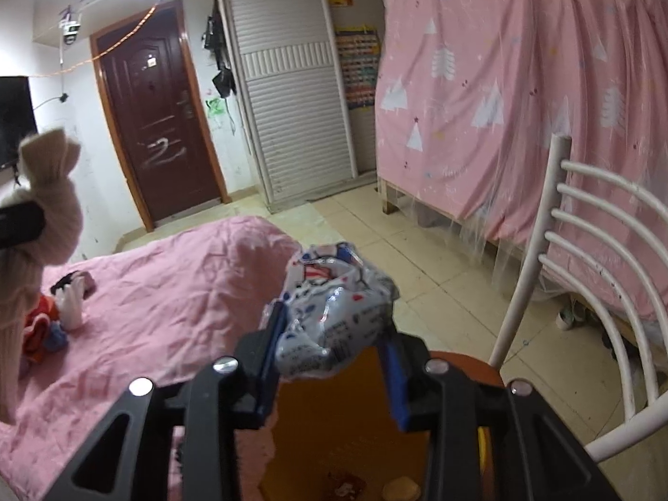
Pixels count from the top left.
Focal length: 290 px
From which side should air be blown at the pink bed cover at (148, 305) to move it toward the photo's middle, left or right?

Left.

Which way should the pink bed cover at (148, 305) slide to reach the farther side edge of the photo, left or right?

Right.

